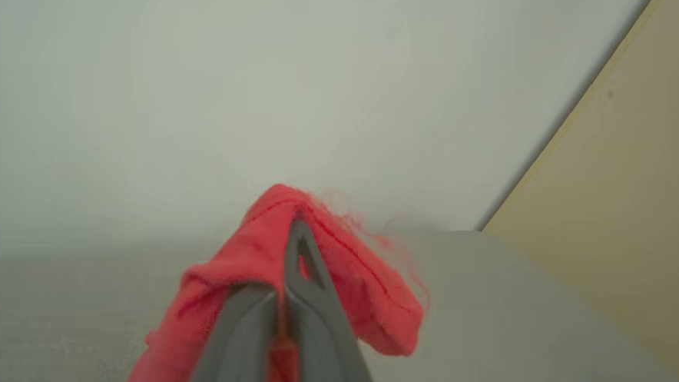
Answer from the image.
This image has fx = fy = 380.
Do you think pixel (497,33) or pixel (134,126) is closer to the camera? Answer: Checking pixel (497,33) against pixel (134,126), the one with less depth is pixel (134,126).
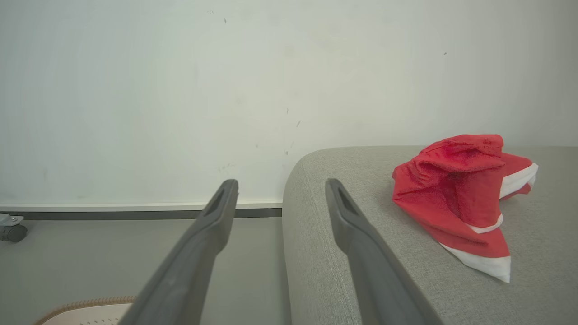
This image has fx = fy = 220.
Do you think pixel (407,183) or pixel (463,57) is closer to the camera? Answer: Checking pixel (407,183) against pixel (463,57), the one with less depth is pixel (407,183).
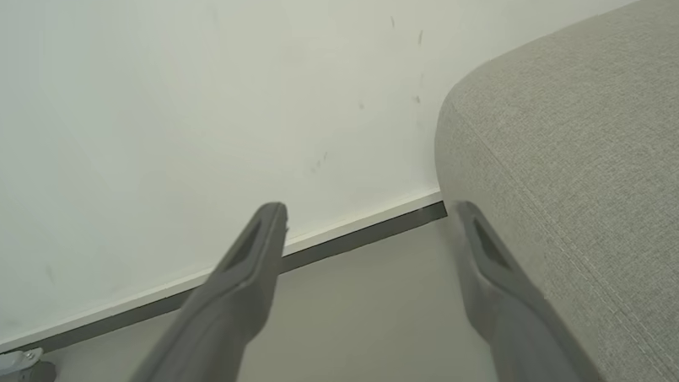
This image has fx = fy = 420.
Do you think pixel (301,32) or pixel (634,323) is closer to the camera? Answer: Checking pixel (301,32) against pixel (634,323), the one with less depth is pixel (634,323).
